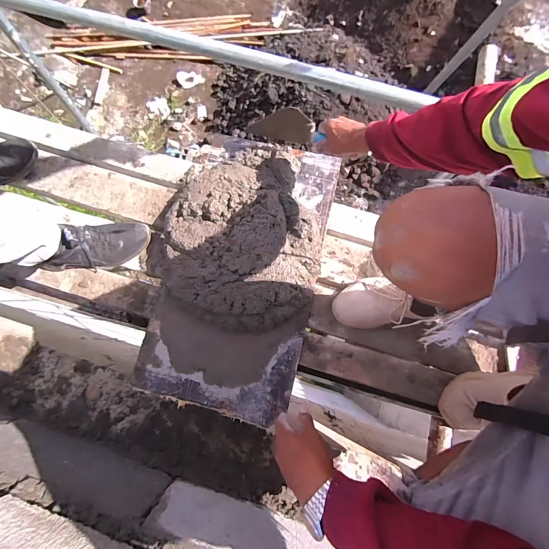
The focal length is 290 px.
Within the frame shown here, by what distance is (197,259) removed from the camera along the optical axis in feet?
2.141

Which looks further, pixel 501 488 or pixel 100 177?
pixel 100 177

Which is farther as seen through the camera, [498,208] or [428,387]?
[428,387]

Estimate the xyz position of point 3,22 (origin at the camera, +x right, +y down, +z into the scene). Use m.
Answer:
(-1.220, -1.134, 1.321)

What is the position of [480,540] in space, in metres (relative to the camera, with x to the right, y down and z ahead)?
(0.207, 0.268, 0.295)

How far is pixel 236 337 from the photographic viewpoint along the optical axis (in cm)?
67.6

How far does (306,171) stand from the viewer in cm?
79.8

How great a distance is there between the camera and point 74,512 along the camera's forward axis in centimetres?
48.4

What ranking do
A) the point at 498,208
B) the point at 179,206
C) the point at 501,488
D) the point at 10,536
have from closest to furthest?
the point at 498,208, the point at 501,488, the point at 10,536, the point at 179,206

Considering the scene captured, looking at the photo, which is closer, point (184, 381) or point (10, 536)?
point (10, 536)

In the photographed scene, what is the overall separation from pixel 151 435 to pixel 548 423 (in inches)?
30.20

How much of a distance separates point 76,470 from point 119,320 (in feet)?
1.066

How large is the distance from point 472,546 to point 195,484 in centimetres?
57.5

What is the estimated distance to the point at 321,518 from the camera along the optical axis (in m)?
0.336

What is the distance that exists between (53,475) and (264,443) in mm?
429

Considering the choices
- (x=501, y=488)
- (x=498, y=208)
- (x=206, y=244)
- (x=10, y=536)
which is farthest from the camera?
(x=206, y=244)

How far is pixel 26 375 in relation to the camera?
0.783 m

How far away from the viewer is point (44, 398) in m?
0.775

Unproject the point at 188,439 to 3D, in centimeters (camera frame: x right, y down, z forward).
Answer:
(-21.2, 41.0, 72.8)

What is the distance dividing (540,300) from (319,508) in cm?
32.5

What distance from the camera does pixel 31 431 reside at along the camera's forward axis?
0.689 m

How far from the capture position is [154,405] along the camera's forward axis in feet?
2.468

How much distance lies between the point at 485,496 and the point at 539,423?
0.111m
